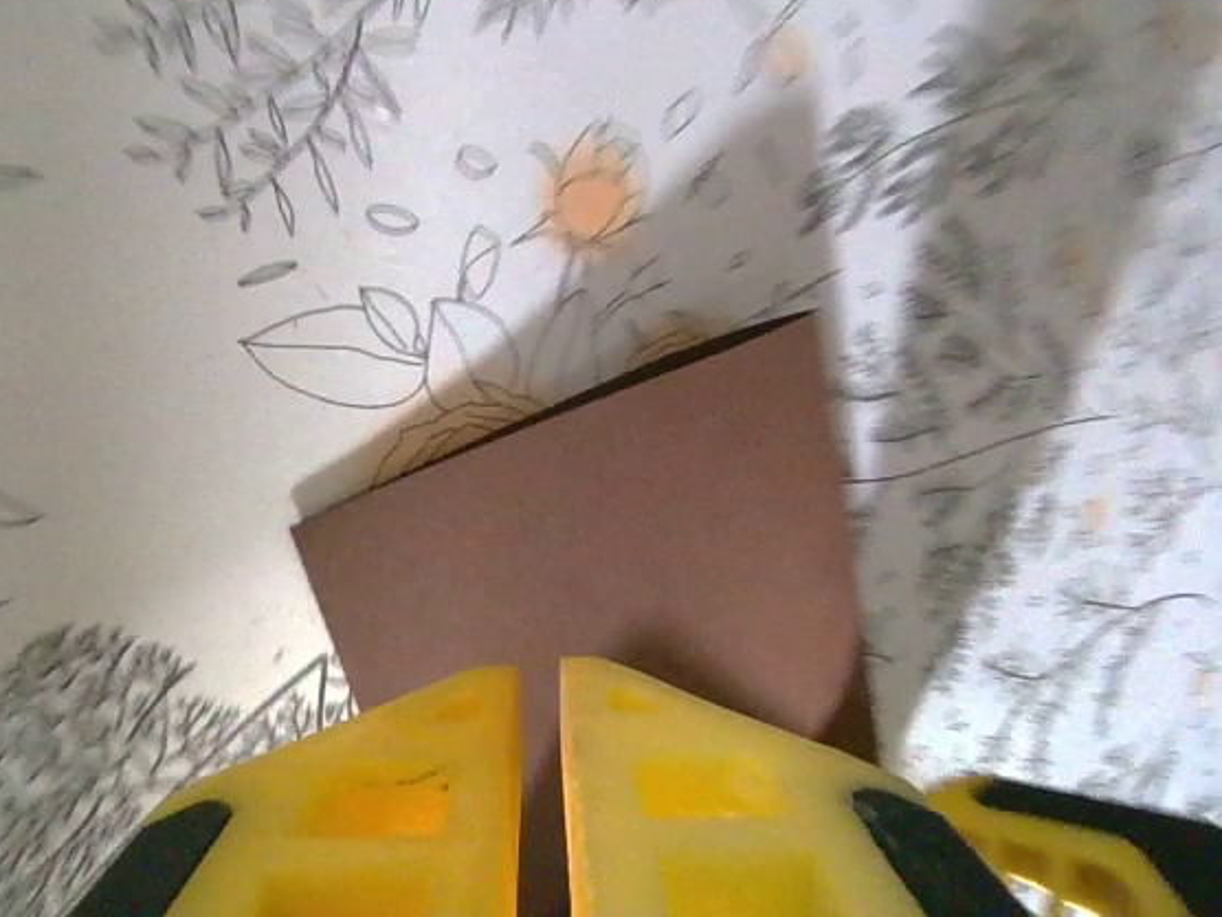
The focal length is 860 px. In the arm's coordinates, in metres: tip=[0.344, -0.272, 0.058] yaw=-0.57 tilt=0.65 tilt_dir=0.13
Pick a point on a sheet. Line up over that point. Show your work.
Sheet: at (629, 522)
Spot straight below the gripper: (415, 617)
Gap right in the image ≈ 0.037 m
Gap up in the image ≈ 0.011 m
Image right, in the arm's axes = (cos(yaw), sin(yaw)) = (cos(-0.57), sin(-0.57)) = (0.842, -0.540)
Image up, in the arm's axes = (-sin(yaw), cos(yaw)) = (0.540, 0.842)
Move = gap right · image right + gap up · image up = 0.037 · (0.842, -0.540) + 0.011 · (0.540, 0.842) = (0.037, -0.011) m
New position = tip + move = (0.344, -0.272) + (0.037, -0.011) = (0.381, -0.283) m
Distance to move = √(0.037² + (-0.011)²) = 0.039 m
Lined up before moving (within 0.02 m)? 0.039 ≥ 0.02, so no
